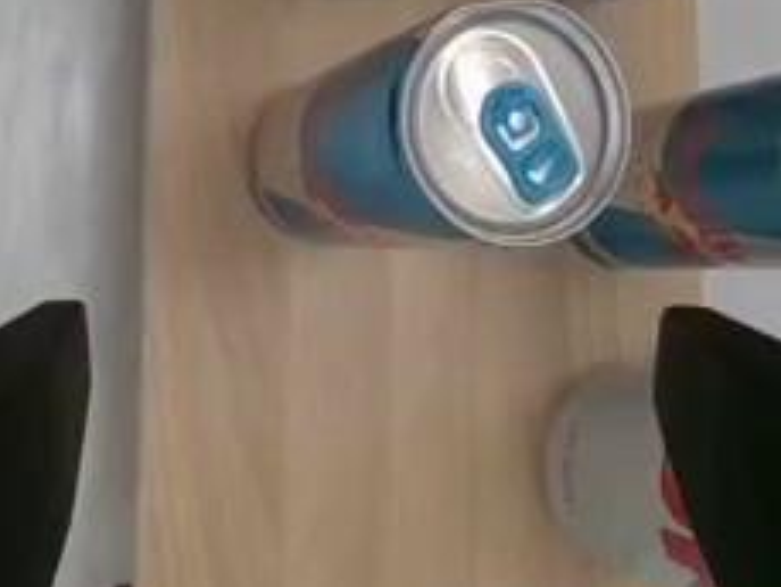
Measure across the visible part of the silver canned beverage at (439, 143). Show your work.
True size ≈ 4.6 cm
Edges: (439, 18), (439, 240)
Apparent size = 240 − 18 = 222 px
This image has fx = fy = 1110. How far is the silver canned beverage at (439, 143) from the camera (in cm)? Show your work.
Distance from the camera = focal length × true size ÷ apparent size = 1110 × 4.6 ÷ 222 = 23.0 cm
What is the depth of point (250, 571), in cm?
33.9
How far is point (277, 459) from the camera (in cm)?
34.5
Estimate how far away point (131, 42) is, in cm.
38.6
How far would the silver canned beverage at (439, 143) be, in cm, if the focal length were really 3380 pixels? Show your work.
Distance from the camera = focal length × true size ÷ apparent size = 3380 × 4.6 ÷ 222 = 70.0 cm
